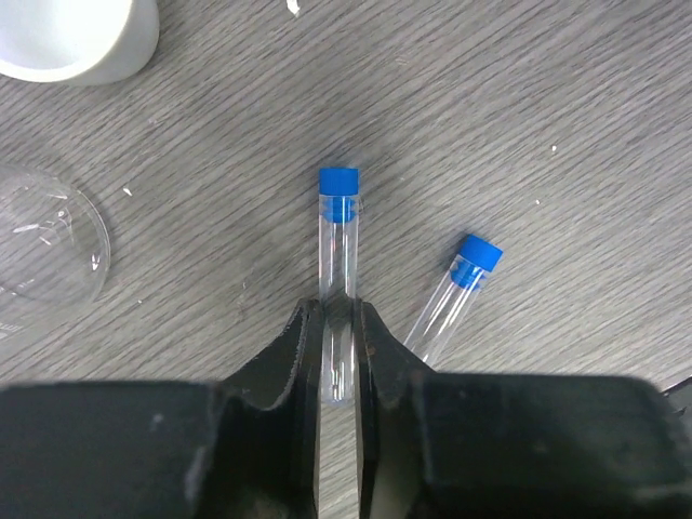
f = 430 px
xyz of the bottle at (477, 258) relative to the camera, in centimetres, axes x right, y down, z forward.
(4.3, -0.1, 13.9)
